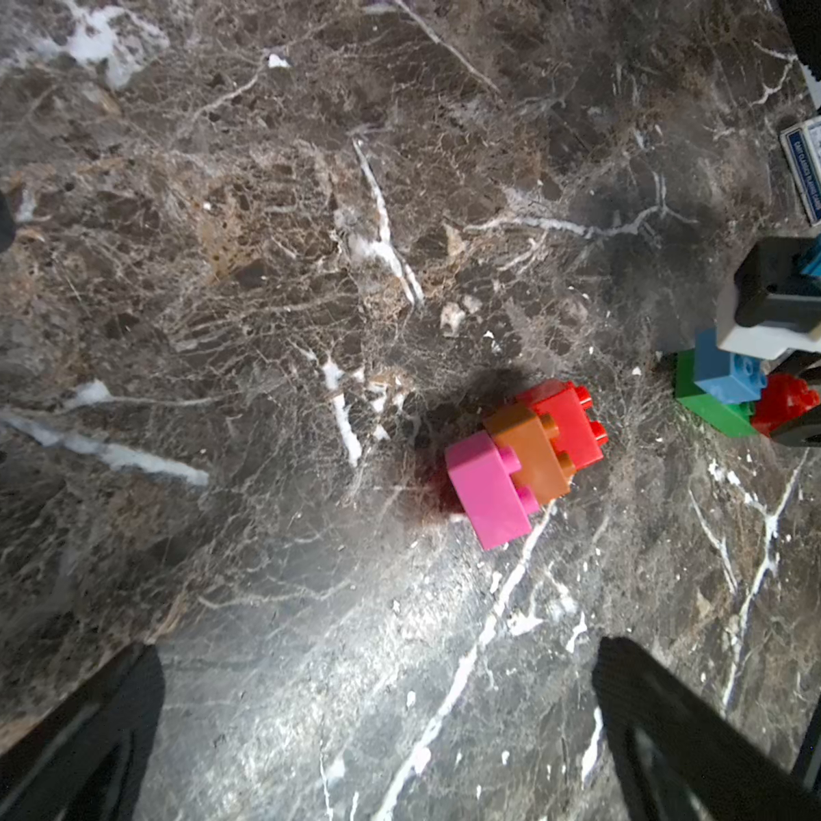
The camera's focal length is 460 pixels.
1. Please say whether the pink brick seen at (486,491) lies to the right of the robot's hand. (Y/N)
Y
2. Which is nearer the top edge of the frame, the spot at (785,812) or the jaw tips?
The jaw tips
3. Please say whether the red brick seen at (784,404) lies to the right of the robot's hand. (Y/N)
Y
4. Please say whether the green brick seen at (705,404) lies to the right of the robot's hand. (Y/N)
Y
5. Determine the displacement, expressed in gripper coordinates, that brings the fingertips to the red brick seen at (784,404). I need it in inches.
Right by 9.9 inches; down by 1.6 inches; forward by 7.3 inches
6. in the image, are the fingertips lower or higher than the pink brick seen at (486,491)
Lower
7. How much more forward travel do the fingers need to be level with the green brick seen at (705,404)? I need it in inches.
Approximately 7.4 inches
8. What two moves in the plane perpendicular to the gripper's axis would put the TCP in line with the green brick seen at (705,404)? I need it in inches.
Right by 8.1 inches; down by 1.7 inches
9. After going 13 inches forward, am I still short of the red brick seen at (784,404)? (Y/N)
N
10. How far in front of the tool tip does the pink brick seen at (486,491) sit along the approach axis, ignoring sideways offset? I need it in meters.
Approximately 0.072 meters
